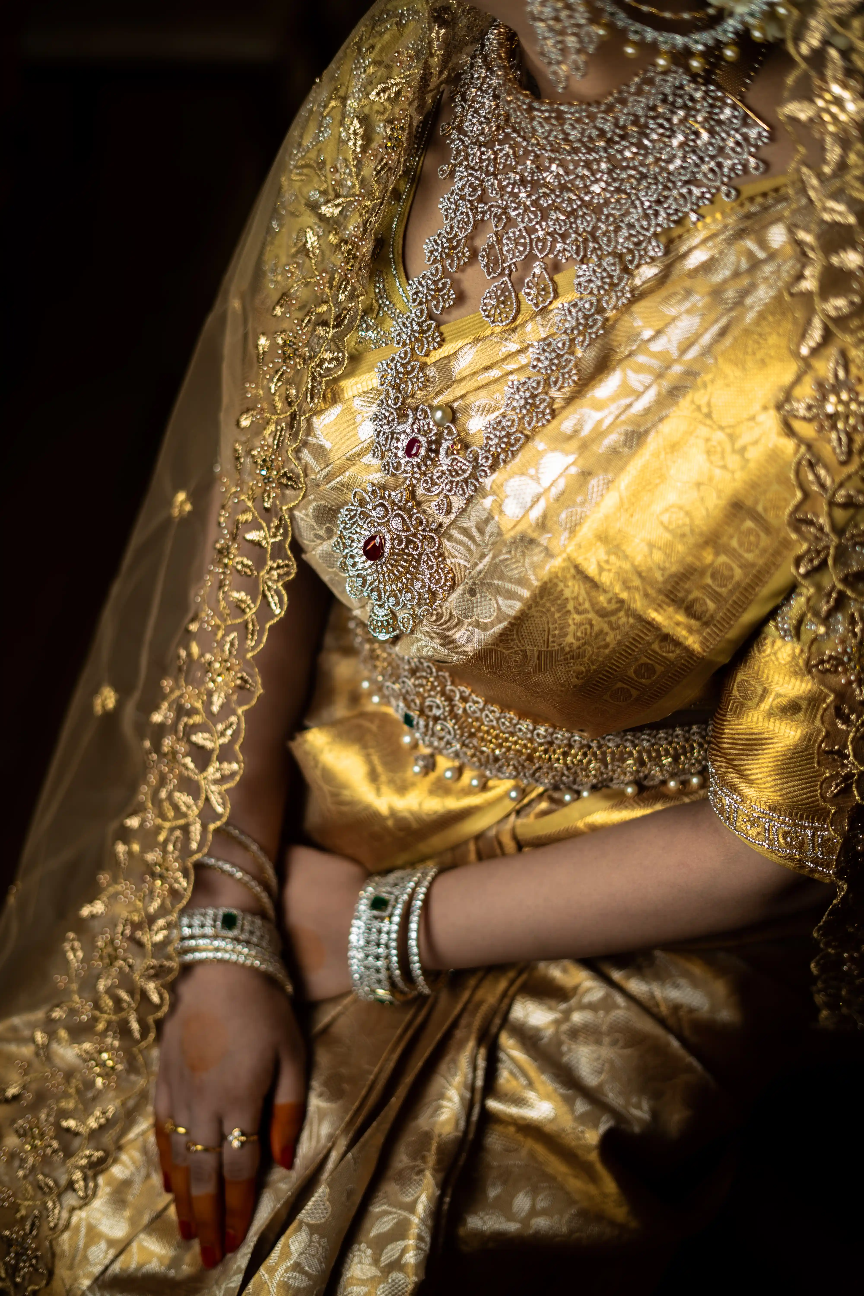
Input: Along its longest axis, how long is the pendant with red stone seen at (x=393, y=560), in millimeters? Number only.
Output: 73
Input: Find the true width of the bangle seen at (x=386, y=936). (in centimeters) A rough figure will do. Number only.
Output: 7
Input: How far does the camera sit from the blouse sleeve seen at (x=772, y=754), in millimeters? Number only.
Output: 617
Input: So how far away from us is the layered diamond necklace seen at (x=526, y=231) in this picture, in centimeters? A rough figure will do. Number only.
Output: 62
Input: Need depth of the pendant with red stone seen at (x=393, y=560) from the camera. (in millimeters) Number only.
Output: 656
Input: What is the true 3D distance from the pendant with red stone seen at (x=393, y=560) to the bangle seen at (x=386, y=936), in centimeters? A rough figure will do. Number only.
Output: 21
